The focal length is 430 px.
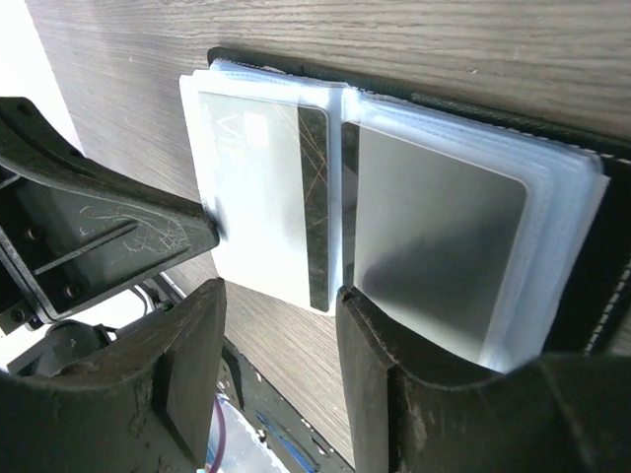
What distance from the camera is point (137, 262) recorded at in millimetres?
182

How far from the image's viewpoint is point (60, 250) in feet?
0.59

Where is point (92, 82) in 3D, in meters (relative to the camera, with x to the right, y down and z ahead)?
(-0.185, -0.128, 0.341)

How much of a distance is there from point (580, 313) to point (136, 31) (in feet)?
0.79

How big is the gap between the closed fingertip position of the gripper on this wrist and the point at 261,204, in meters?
0.03

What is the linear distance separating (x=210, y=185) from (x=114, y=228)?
47mm

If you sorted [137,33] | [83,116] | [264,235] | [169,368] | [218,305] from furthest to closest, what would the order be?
[83,116] > [137,33] > [264,235] > [218,305] > [169,368]

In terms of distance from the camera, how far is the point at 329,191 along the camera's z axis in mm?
136

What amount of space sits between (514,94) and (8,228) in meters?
0.18

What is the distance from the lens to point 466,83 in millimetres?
99

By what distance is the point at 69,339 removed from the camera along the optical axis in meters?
0.35

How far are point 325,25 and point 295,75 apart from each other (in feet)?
0.07

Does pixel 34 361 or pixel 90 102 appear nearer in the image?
pixel 34 361

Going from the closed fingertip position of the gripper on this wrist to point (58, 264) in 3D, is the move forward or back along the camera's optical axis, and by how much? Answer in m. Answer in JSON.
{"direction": "forward", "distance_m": 0.031}

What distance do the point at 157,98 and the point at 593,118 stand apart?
22.6 centimetres

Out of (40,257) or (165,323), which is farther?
(40,257)

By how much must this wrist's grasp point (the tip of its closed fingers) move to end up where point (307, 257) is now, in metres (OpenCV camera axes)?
(0.010, -0.012, 0.010)

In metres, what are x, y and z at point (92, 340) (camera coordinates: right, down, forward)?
(-0.197, 0.092, 0.362)

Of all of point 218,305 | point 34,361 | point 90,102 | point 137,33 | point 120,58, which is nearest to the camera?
point 218,305

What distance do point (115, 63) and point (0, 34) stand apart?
29.2 centimetres

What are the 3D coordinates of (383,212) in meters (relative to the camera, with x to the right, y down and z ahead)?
(0.019, -0.007, 0.124)

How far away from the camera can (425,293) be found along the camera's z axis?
0.410 ft

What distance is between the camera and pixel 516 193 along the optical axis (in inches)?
3.72

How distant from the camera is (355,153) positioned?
12.3cm

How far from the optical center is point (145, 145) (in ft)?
0.99

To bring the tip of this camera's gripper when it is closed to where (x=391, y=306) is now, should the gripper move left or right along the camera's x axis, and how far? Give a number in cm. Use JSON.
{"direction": "right", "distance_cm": 3.7}

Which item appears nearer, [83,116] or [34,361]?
[34,361]
